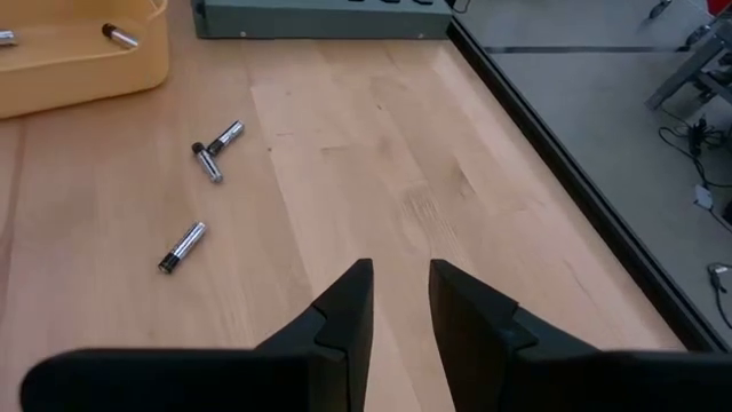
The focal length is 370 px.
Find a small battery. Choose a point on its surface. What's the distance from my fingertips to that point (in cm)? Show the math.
Where the fingertips would meet: pixel (404, 272), depth ≈ 10.9 cm
Small battery: pixel (168, 262), depth ≈ 26.2 cm
Ahead = object depth - fingertip depth = 26.2 - 10.9 = 15.3 cm
Right of the fingertips ≈ -15.2 cm
Down from the fingertips ≈ 2.0 cm
Total distance = √(ahead² + right² + down²) = √(15.3² + (-15.2)² + 2.0²) = 21.7 cm
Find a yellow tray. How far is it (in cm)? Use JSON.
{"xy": [64, 68], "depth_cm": 29.2}
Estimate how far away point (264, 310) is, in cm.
26.5
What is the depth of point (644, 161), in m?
1.959
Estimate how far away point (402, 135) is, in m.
0.401
